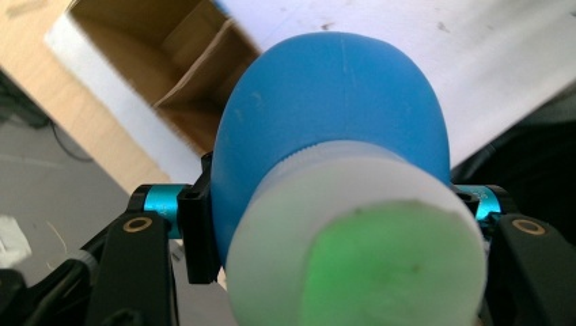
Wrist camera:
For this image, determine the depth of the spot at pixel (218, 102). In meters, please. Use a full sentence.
Looking through the camera, the spot at pixel (218, 102) is about 0.386 meters away.

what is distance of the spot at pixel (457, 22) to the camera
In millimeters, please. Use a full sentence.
In this image, the depth of the spot at pixel (457, 22) is roughly 364 millimeters.

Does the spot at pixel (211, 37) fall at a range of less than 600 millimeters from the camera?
yes

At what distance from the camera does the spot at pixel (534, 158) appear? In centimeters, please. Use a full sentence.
From the viewpoint of this photo, the spot at pixel (534, 158) is 45.3 centimeters away.

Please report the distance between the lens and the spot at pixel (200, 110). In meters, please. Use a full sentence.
The estimated depth of the spot at pixel (200, 110) from the camera is 0.319 meters.

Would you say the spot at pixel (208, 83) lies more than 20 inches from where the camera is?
no

